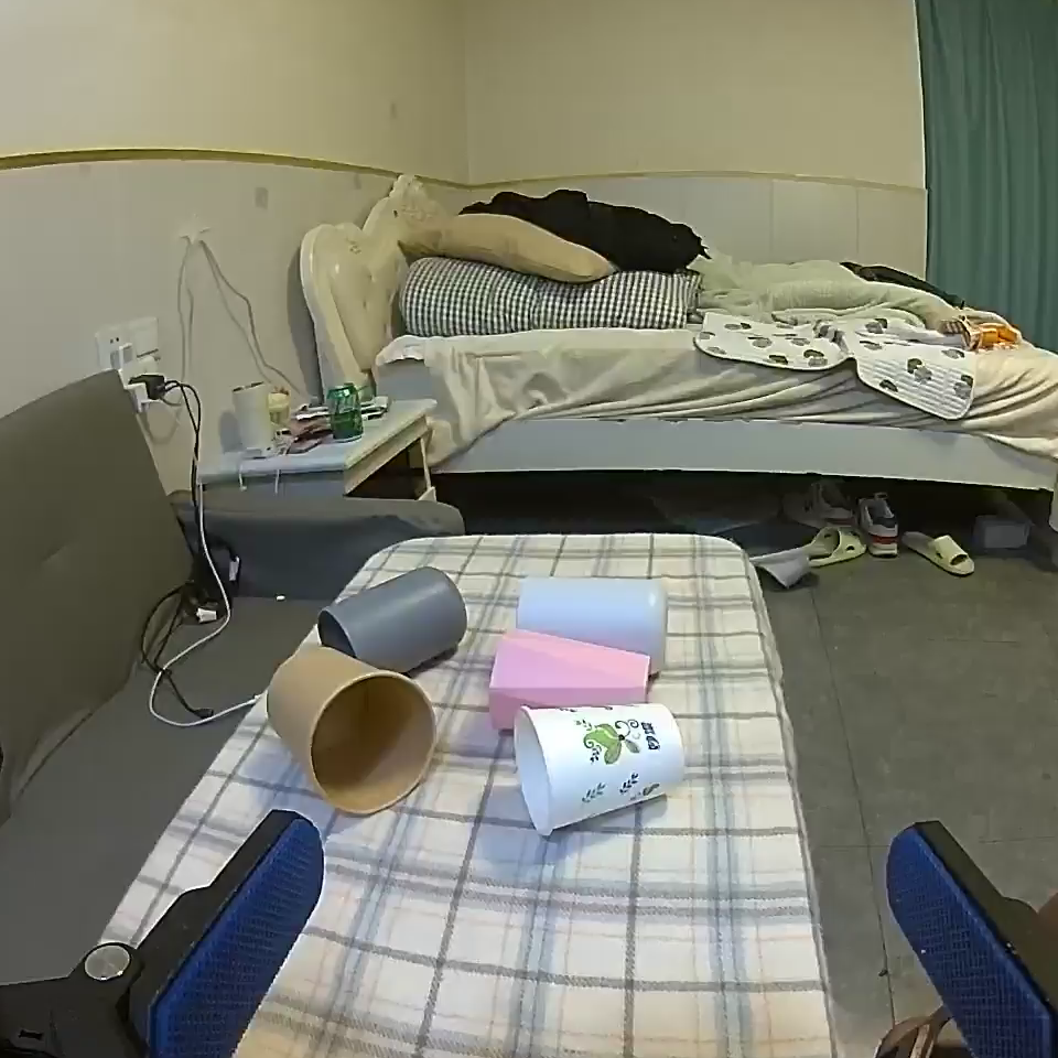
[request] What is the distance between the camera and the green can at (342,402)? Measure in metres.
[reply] 1.25 metres
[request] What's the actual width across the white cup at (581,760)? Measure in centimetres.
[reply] 6 centimetres
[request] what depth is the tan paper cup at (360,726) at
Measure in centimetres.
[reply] 45 centimetres
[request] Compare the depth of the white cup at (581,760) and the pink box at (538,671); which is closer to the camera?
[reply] The white cup
